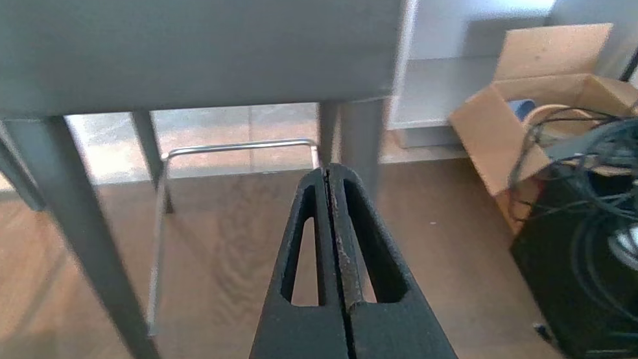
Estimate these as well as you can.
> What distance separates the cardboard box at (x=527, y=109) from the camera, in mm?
It's roughly 981 mm from the lens.
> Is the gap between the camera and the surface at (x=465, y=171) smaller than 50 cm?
no
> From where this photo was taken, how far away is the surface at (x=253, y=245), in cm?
About 90 cm.
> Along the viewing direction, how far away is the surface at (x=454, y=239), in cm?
Roughly 92 cm from the viewpoint.
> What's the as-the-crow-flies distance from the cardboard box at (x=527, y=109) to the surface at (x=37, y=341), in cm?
~112 cm
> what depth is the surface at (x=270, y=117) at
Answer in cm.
Its depth is about 125 cm.
